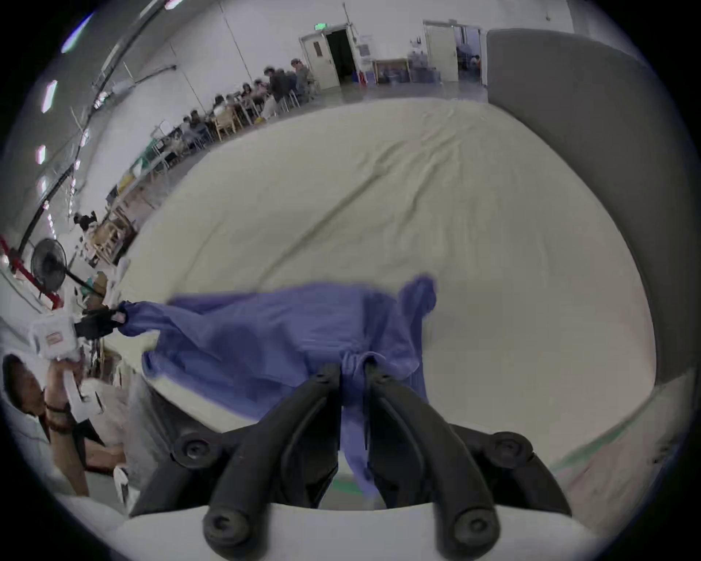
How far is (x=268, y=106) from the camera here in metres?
3.254

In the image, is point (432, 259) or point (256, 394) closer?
point (256, 394)

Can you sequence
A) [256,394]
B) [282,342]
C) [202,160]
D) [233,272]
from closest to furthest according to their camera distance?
[256,394]
[282,342]
[233,272]
[202,160]

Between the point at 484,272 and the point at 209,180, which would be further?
the point at 209,180

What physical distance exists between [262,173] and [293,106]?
16.271ft

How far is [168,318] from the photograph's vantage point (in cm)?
28.4

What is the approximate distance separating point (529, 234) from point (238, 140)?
1559 mm

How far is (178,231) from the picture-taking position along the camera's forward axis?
21.59 inches

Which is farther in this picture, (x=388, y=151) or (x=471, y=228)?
(x=388, y=151)

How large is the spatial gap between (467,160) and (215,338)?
0.645m

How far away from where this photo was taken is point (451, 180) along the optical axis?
0.375m

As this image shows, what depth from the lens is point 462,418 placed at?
6.99 inches

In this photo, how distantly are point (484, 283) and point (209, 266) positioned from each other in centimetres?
52.1

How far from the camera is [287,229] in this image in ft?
1.280

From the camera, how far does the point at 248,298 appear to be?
0.315m

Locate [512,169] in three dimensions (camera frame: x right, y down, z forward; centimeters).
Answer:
(40.6, -28.0, 36.8)

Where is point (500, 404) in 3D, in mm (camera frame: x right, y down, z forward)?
(175, 144, 172)

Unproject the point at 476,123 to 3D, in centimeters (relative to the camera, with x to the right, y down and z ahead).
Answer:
(47.4, -59.3, 53.9)

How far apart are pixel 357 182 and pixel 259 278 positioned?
0.953 feet

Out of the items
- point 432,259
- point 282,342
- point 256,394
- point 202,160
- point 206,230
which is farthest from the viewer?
point 202,160

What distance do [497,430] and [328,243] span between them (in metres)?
0.365

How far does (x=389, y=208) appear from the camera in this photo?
0.364 m

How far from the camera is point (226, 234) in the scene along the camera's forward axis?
0.438 meters
